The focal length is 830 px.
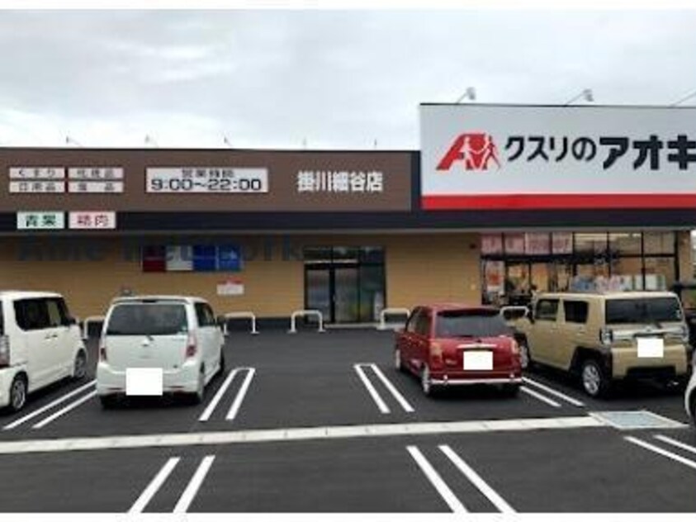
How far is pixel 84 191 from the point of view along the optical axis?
24066 millimetres

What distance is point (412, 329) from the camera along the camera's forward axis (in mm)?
14249

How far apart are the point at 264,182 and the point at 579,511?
1889 centimetres

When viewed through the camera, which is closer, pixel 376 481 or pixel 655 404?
pixel 376 481

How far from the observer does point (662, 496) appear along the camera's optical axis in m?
7.14

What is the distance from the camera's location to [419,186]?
24858 mm

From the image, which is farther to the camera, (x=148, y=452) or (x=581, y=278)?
(x=581, y=278)

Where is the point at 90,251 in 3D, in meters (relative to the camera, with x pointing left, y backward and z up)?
(7.92, -25.50, 0.29)

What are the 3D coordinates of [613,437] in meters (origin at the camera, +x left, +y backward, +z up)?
(-3.15, -9.83, -2.09)

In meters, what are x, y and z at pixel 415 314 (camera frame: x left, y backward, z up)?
(-1.17, -14.37, -0.92)

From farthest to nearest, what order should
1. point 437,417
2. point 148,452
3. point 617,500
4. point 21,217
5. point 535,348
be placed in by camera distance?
1. point 21,217
2. point 535,348
3. point 437,417
4. point 148,452
5. point 617,500

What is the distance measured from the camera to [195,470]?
8477 millimetres

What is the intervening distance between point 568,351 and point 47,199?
16471mm

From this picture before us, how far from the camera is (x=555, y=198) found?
83.8ft

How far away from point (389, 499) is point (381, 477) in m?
0.80

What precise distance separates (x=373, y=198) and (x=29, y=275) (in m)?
10.8

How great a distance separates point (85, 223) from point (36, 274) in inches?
128

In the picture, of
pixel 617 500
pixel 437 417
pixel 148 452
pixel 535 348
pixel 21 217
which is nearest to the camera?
pixel 617 500

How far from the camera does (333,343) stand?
2122 centimetres

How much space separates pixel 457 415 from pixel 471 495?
13.7 ft

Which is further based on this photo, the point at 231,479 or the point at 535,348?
the point at 535,348

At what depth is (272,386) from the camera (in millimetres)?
14188

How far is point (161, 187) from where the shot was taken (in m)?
24.4
